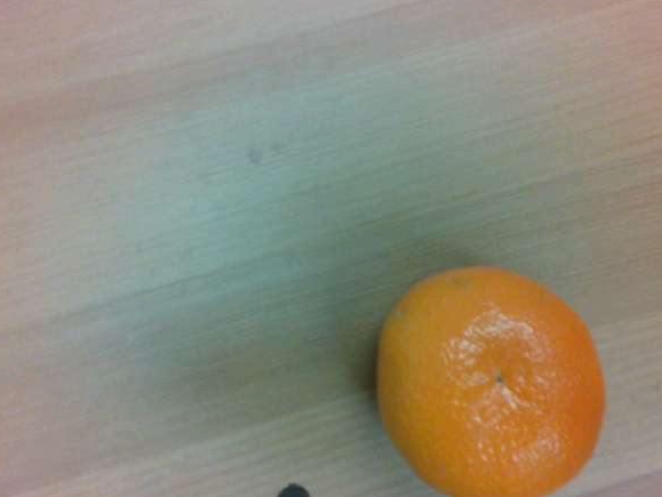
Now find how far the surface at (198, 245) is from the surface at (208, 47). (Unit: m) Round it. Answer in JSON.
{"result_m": 0.05}
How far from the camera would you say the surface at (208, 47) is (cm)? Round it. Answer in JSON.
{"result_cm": 18}
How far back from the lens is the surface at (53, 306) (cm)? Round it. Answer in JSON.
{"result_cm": 18}
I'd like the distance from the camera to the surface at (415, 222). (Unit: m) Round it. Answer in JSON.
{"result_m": 0.19}
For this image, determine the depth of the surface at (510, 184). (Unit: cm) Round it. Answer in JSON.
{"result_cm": 19}
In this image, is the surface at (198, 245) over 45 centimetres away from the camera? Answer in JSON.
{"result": false}
